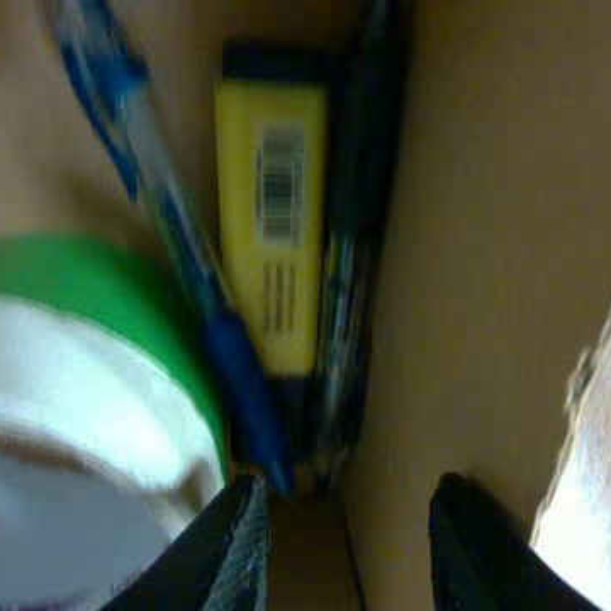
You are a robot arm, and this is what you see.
> For the fingers to point straight at the blue pen at pixel (107,68), how much horizontal and vertical travel is needed? Answer in a sentence.
Slide 55 mm to the left and 66 mm up.
> Ignoring left-right and up-down, how far ahead of the fingers along the gripper's axis is the blue pen at pixel (107,68)? Tell me briefly.
The blue pen at pixel (107,68): 62 mm.
